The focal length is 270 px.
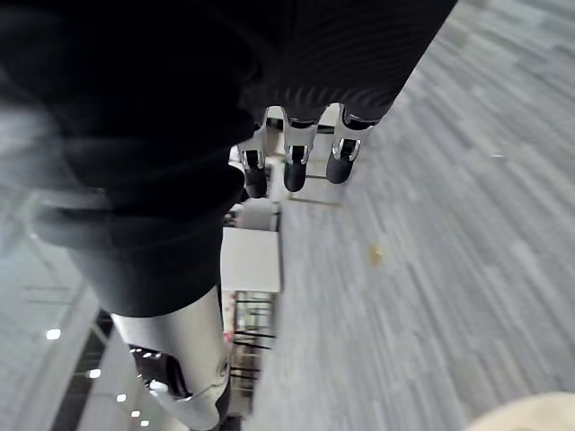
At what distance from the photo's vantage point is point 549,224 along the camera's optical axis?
70.1 centimetres

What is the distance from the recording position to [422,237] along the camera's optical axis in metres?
1.202

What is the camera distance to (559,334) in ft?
2.133

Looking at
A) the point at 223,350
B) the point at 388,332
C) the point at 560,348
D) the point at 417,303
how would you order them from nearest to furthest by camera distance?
the point at 223,350, the point at 560,348, the point at 417,303, the point at 388,332

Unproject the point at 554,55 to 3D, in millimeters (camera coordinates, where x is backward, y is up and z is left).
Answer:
(-708, 457, -735)

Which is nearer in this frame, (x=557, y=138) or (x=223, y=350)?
(x=223, y=350)

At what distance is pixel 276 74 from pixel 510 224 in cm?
101.3

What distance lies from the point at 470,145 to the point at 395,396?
1.156 metres

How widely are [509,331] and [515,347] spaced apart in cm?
4.4

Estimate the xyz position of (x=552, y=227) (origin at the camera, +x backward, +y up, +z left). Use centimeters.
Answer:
(-69.4, -0.6, -69.8)

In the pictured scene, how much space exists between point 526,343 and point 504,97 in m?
0.741

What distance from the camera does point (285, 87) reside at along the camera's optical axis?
0.065 meters

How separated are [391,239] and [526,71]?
0.871 m

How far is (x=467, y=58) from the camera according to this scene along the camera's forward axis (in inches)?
40.63

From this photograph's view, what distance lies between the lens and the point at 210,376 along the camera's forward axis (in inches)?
5.56

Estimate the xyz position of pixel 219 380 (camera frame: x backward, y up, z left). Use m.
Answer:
(-0.148, -0.085, 0.034)

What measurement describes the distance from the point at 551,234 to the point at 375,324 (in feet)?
3.361

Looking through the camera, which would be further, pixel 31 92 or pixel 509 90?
pixel 509 90

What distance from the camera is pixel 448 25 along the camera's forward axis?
1154mm

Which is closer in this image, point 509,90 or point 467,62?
point 509,90

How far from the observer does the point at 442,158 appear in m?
1.124

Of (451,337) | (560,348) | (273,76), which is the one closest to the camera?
(273,76)

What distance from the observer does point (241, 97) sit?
5.4 cm
